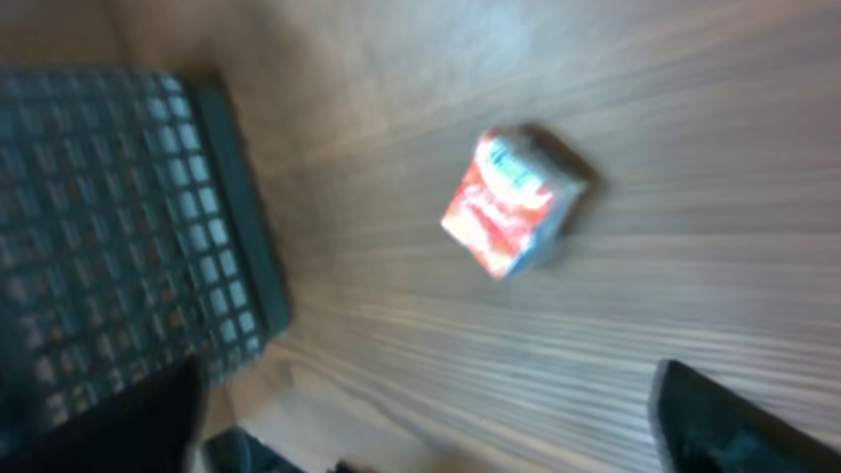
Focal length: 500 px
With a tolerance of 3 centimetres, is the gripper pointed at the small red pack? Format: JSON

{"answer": false}

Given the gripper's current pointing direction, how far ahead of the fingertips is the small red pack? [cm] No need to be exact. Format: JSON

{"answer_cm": 16}

